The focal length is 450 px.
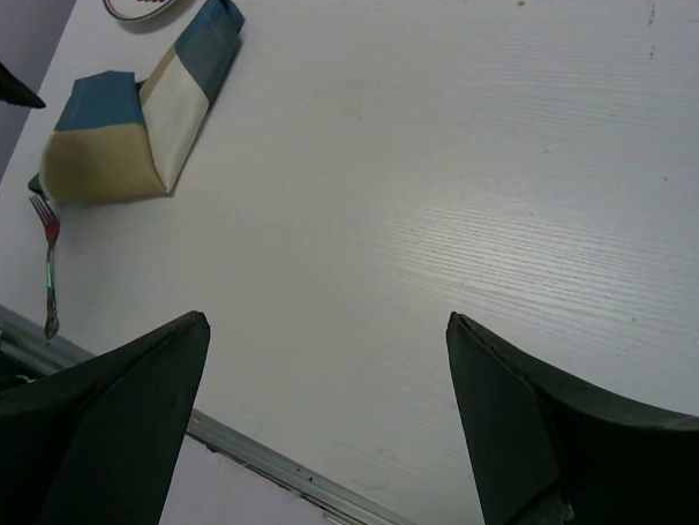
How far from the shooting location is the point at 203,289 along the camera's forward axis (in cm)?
49.9

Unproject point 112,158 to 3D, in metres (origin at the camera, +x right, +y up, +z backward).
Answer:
(-0.297, 0.130, -0.561)

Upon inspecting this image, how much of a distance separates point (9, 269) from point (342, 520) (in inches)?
23.34

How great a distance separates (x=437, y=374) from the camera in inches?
15.04

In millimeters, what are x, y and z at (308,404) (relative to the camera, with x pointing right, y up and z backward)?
(-39, -133, -421)

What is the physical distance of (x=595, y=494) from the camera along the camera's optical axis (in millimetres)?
63

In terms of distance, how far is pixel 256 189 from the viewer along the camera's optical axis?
502 millimetres

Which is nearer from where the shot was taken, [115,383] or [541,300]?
[115,383]

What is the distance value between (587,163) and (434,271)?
15.5 centimetres

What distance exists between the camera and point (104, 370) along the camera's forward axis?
0.297 ft

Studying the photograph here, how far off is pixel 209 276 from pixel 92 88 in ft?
1.107

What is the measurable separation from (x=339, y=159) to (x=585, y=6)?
26.2 cm

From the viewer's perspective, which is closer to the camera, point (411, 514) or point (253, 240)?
point (411, 514)

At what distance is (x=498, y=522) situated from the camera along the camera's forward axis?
0.100m

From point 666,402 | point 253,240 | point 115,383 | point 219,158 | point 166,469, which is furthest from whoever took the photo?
point 219,158

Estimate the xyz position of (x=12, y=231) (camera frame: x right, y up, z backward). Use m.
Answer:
(-0.504, 0.046, -0.664)

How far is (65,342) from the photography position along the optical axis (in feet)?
1.860

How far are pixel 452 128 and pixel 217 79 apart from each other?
0.984 feet

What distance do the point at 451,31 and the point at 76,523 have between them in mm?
491

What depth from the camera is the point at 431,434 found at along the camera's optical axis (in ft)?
1.223

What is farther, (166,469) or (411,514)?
(411,514)

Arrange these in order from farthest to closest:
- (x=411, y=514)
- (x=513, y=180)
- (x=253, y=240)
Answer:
(x=253, y=240) → (x=513, y=180) → (x=411, y=514)

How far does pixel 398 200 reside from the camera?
1.423 ft
